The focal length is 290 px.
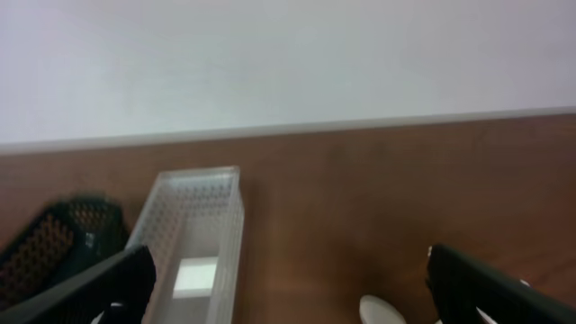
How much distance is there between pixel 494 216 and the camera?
407mm

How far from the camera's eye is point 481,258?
366 mm

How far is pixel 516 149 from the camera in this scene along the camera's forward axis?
1.614 ft

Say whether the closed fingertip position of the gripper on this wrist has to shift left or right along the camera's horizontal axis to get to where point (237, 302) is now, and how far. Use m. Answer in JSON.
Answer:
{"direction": "left", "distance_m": 0.060}

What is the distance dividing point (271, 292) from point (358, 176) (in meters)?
0.234

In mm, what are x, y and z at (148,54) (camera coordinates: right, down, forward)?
(-246, -190, 520)

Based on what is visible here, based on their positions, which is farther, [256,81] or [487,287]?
[256,81]

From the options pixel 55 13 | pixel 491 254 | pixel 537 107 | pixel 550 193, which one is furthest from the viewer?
pixel 537 107

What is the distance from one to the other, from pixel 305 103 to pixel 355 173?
6.70 inches

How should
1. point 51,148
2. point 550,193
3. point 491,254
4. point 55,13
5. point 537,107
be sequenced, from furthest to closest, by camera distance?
point 51,148 > point 537,107 > point 55,13 > point 550,193 > point 491,254

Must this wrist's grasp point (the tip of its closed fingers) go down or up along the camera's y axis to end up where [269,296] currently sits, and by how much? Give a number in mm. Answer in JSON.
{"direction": "down", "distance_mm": 136}

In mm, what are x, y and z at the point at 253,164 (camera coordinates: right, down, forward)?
(-60, 7, 550)

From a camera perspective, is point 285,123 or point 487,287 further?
point 285,123

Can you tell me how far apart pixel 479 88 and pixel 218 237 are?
53.2 cm

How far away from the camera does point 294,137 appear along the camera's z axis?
1.948ft

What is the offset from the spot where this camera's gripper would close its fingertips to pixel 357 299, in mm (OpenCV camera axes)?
(87, 132, 255)

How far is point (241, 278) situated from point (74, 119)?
1.765 ft

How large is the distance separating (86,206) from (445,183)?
1.765 feet

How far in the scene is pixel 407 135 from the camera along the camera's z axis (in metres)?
0.555

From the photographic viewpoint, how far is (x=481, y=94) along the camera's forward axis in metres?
0.546

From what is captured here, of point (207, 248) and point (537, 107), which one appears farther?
point (537, 107)

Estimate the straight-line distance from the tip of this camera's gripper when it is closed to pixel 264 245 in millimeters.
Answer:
339

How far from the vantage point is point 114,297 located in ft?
0.252

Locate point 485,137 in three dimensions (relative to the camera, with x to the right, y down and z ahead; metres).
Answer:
(0.362, -0.042, 0.523)

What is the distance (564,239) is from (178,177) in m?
0.519

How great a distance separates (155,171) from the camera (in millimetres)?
569

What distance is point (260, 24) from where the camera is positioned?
0.473 metres
